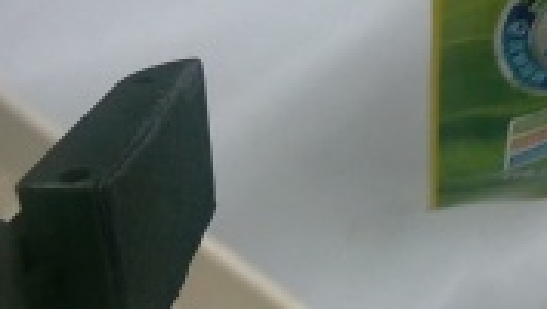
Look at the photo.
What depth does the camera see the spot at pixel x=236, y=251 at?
The depth is 243 millimetres.
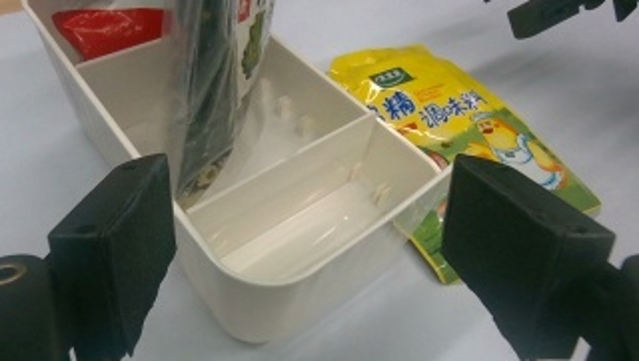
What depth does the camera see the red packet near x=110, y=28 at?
The depth is 249 millimetres.
